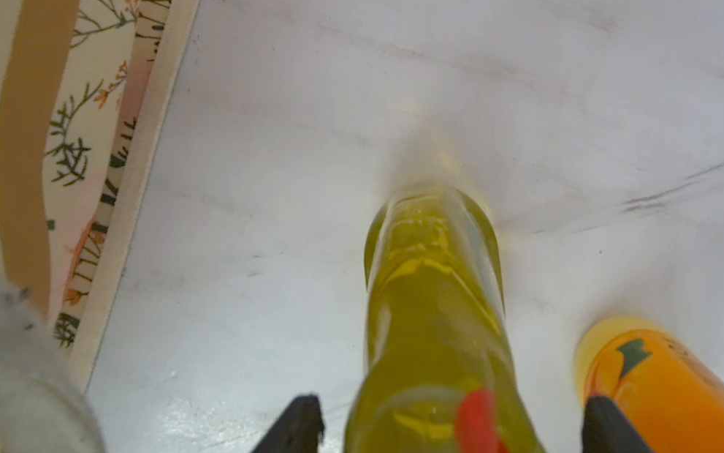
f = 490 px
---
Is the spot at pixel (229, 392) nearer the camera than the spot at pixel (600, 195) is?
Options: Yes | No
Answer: No
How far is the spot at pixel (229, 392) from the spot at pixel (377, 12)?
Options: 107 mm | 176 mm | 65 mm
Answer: 176 mm
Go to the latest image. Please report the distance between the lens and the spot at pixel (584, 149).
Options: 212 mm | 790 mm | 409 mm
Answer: 212 mm
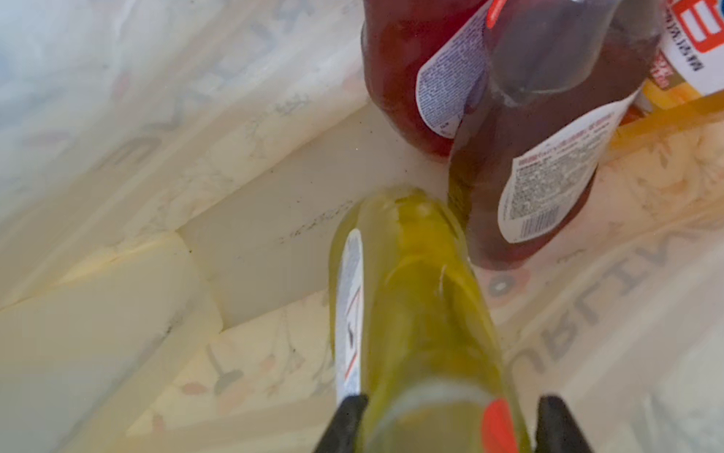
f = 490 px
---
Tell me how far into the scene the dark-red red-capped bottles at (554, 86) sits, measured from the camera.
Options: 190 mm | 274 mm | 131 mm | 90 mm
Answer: 131 mm
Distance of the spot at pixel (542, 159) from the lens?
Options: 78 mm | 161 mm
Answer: 161 mm
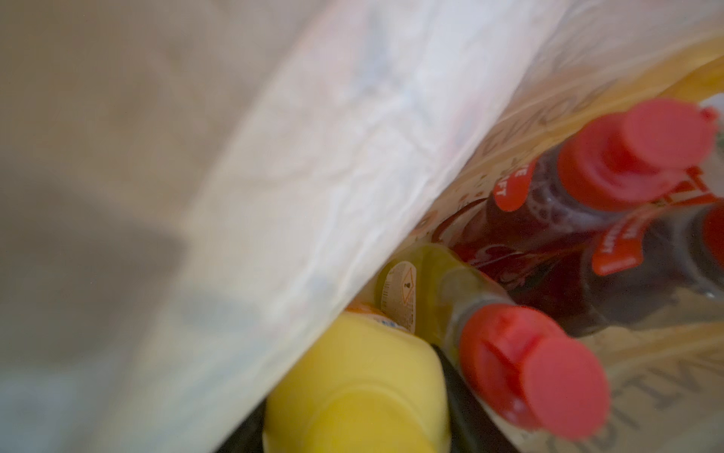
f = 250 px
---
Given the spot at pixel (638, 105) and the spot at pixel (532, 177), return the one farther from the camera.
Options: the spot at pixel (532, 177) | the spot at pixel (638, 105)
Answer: the spot at pixel (532, 177)
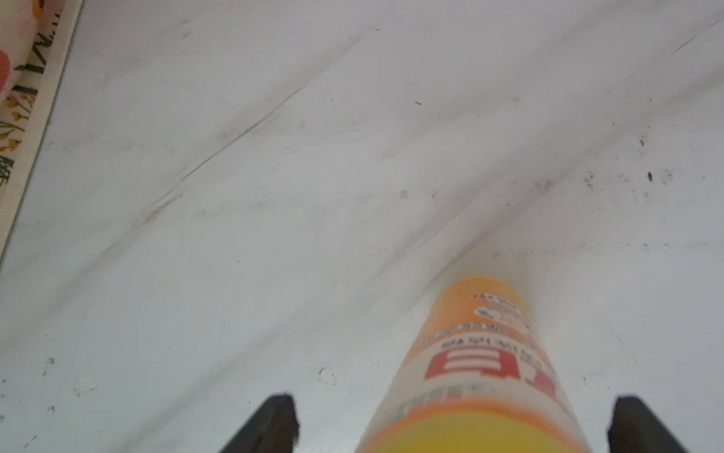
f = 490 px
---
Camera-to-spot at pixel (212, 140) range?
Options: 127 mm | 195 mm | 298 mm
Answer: 298 mm
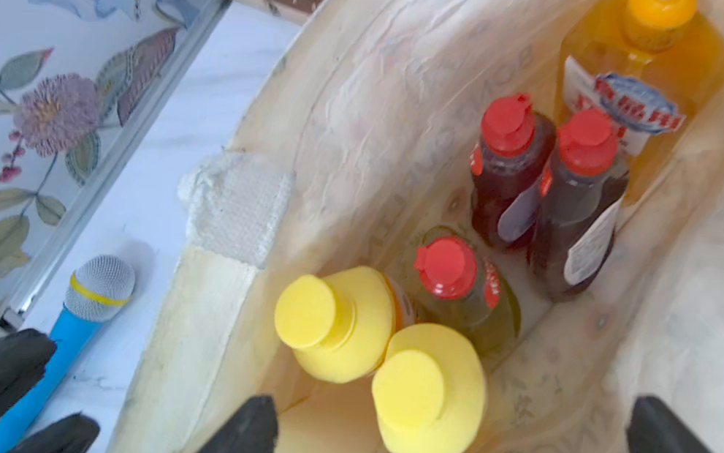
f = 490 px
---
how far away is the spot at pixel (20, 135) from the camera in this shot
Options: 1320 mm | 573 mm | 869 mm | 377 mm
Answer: 573 mm
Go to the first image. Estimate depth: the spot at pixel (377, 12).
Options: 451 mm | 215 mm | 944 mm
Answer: 215 mm
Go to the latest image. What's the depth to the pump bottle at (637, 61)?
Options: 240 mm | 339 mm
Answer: 240 mm
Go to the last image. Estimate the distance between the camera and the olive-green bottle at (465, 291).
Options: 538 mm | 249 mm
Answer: 249 mm
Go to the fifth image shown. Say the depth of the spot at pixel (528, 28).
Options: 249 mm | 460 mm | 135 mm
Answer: 249 mm
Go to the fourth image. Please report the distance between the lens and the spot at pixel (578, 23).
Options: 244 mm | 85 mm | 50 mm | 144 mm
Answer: 244 mm
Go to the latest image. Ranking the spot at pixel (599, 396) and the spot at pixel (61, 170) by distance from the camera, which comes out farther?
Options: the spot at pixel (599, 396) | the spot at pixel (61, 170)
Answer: the spot at pixel (61, 170)
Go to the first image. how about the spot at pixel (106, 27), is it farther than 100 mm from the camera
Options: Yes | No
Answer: Yes
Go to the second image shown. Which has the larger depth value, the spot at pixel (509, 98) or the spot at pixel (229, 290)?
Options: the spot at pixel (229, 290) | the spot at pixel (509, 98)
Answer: the spot at pixel (229, 290)
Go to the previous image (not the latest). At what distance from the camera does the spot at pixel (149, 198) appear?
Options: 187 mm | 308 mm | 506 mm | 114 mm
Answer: 308 mm
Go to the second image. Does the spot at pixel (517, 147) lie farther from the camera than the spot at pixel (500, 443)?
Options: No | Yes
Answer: Yes
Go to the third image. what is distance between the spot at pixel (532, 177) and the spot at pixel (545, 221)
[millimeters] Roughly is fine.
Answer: 19 mm
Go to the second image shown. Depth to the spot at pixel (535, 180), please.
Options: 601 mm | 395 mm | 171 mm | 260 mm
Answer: 171 mm
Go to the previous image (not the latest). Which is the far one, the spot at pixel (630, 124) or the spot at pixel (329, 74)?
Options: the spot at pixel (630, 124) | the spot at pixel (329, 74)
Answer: the spot at pixel (329, 74)
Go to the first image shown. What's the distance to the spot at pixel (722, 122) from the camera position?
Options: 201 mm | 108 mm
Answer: 201 mm
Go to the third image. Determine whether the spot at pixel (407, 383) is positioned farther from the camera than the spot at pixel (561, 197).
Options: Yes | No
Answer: No
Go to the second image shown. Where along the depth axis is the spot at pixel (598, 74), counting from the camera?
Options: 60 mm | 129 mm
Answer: 129 mm
